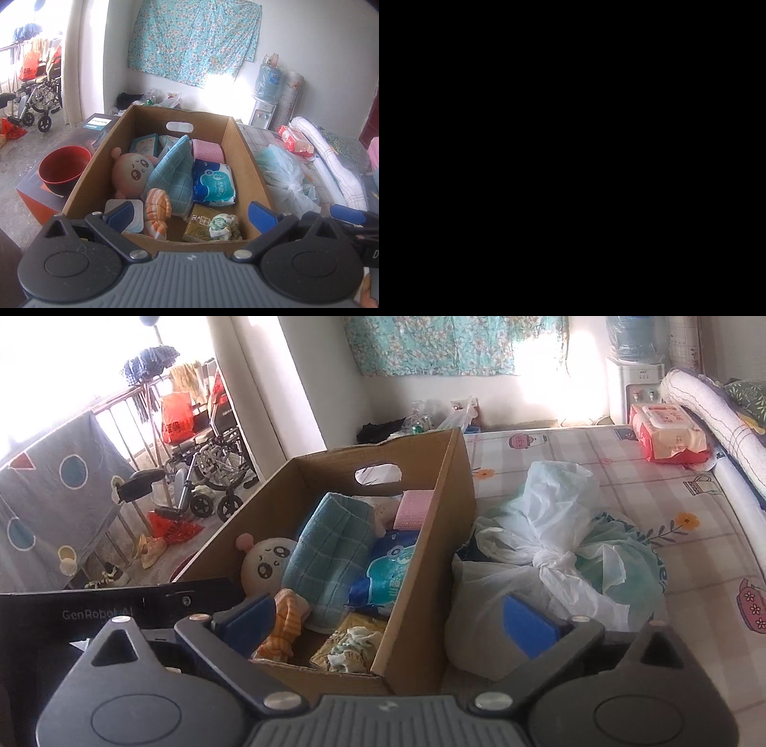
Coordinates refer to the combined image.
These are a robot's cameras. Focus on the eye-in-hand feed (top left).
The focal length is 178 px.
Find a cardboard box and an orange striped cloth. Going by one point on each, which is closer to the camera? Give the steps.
Cardboard box: pixel (251, 171), depth: about 32.6 cm
Orange striped cloth: pixel (157, 213), depth: about 26.8 cm
Depths: 26.8 < 32.6
Closer to the camera: orange striped cloth
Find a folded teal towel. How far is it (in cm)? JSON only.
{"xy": [175, 172], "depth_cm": 36.2}
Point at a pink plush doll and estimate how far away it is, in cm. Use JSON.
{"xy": [131, 174], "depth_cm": 31.8}
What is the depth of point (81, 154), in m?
0.431
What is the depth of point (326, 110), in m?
1.843
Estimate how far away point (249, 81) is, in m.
1.827
